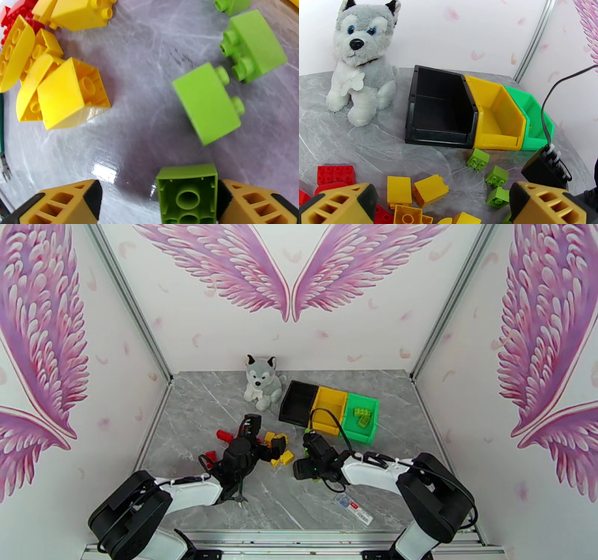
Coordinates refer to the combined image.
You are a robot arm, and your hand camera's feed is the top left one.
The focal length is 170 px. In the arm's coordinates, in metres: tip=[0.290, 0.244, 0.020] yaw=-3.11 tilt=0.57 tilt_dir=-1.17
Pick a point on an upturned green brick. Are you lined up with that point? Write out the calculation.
Upturned green brick: pixel (188, 195)
Spot straight below the gripper: (160, 190)
Offset right in the image ≈ 0.017 m
Offset up in the image ≈ 0.000 m
Image right, in the arm's axes = (cos(yaw), sin(yaw)) = (cos(-3.11), sin(-3.11)) = (-1.000, -0.032)
Image up, in the arm's axes = (-sin(yaw), cos(yaw)) = (0.032, -1.000)
Move = offset right · image right + offset up · image up = 0.017 · (-1.000, -0.032) + 0.000 · (0.032, -1.000) = (-0.017, -0.001) m
Target = tip + move = (0.290, 0.244) + (-0.017, -0.001) = (0.273, 0.243) m
Length of the move = √((-0.017)² + (-0.001)²) = 0.017 m
Lined up (within 0.02 m)? 0.017 < 0.02, so yes
